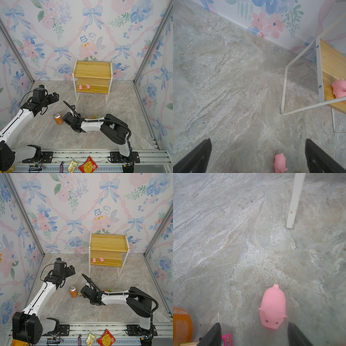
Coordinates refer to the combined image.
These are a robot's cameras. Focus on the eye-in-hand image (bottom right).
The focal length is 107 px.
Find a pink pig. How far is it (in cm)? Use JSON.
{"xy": [272, 307], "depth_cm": 12.4}
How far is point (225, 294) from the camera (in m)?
0.164
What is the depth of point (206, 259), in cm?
19.4
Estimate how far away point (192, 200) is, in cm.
27.4
